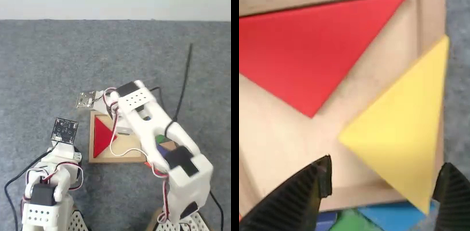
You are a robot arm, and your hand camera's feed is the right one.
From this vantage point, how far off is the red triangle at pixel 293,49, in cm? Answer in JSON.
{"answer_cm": 11.6}
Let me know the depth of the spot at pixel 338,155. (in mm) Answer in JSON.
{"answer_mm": 148}
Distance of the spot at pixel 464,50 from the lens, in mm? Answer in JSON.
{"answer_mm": 133}
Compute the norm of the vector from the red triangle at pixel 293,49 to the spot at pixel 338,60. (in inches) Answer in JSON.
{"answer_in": 0.8}
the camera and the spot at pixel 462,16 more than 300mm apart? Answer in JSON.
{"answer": false}
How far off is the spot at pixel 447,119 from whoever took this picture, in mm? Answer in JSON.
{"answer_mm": 147}
